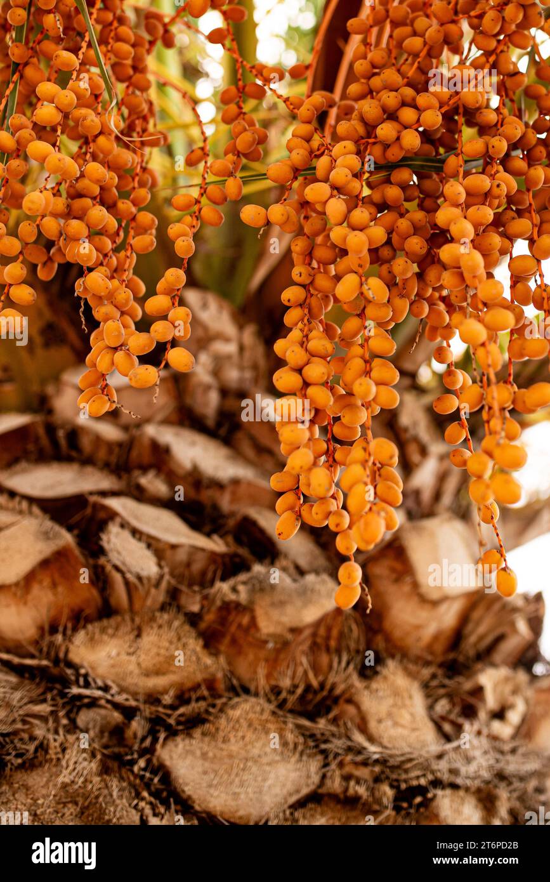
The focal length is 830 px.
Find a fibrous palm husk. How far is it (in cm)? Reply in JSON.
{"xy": [282, 631], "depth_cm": 75.0}
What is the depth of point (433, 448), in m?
0.902
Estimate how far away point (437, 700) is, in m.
0.838
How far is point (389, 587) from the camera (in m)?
0.823
